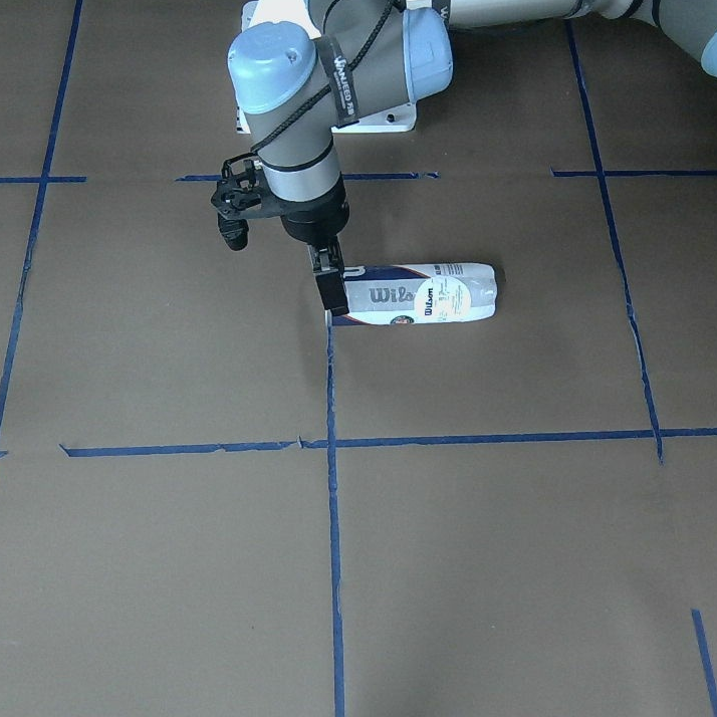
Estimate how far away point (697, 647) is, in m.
0.753
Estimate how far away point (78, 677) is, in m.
0.719
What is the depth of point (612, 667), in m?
0.749
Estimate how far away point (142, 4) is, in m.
1.117
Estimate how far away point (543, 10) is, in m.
0.754
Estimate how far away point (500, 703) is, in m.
0.726
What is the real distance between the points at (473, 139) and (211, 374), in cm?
52.0
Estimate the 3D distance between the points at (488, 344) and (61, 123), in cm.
69.6
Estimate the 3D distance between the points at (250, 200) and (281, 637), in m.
0.464
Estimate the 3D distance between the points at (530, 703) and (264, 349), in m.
0.506
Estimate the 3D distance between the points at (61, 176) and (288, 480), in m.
0.547
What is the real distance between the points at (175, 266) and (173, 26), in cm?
44.4
